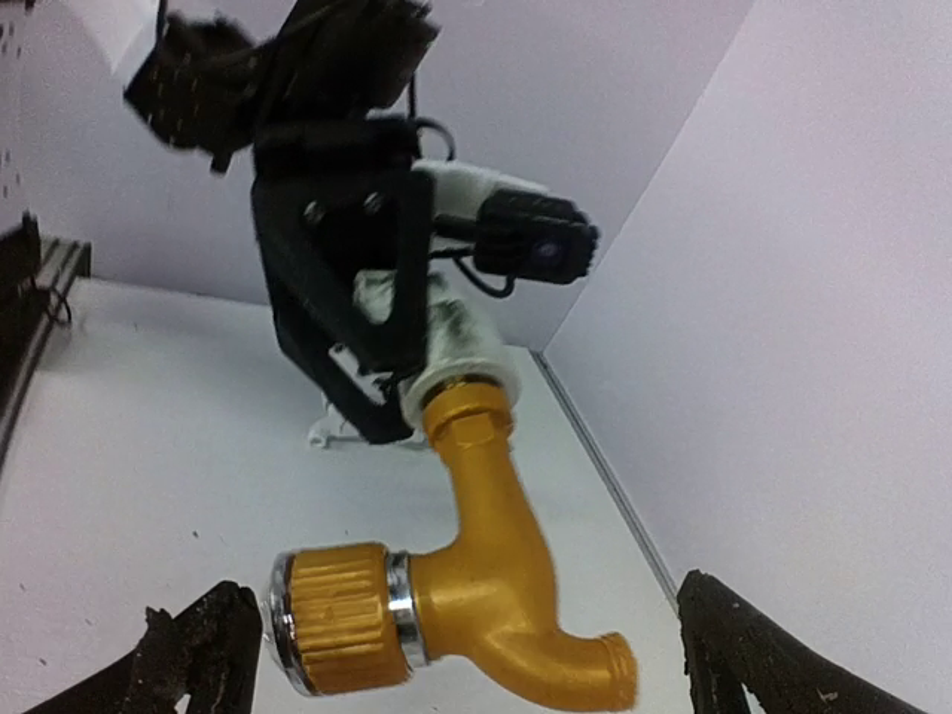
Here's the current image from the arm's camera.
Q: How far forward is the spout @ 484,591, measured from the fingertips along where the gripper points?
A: about 15 mm
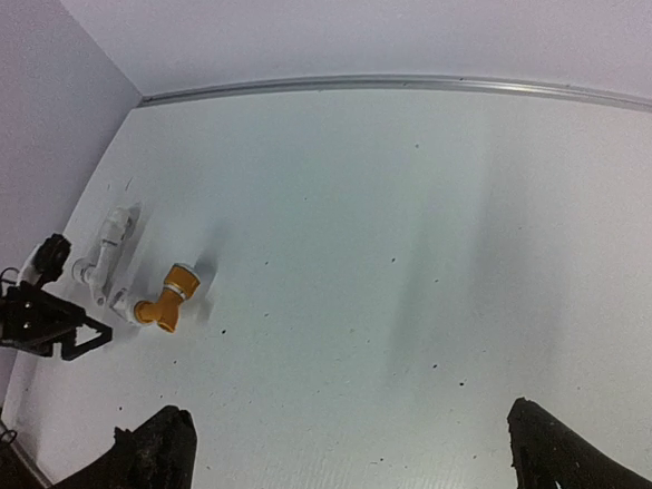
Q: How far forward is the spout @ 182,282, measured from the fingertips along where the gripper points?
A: about 282 mm
